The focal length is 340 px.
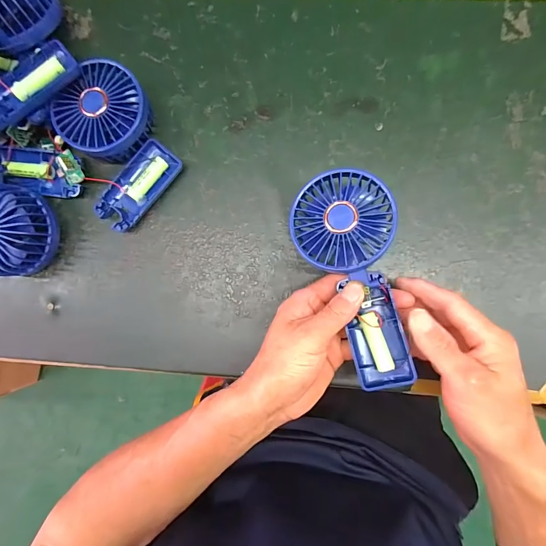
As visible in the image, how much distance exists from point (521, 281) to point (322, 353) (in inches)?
8.47

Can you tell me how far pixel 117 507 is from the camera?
0.923 feet

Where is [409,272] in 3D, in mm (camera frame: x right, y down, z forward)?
(134, 0, 329)

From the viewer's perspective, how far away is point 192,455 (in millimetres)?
278

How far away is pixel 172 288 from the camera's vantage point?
34.1 cm

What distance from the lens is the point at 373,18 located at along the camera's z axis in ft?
1.129

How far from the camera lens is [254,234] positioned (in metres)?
0.341

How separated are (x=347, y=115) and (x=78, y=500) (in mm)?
433

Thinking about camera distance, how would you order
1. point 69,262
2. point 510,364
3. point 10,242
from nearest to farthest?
1. point 510,364
2. point 10,242
3. point 69,262

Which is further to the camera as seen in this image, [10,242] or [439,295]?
[10,242]

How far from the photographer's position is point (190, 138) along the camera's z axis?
34.8 centimetres

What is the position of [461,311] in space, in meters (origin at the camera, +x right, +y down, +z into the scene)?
(0.145, 0.030, 0.259)

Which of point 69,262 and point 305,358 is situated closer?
point 305,358

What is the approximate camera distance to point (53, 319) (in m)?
0.340

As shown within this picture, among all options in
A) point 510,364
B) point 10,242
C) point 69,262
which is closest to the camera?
point 510,364

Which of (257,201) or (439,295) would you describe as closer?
(439,295)

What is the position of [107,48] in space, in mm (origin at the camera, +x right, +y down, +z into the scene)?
(-179, -244, 365)

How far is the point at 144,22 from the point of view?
1.183ft

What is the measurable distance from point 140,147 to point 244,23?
172mm

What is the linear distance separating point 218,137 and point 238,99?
0.046m

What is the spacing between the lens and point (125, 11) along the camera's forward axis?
1.194 ft

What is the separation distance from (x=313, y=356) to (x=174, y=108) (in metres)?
0.288

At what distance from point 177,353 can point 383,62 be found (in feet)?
1.181
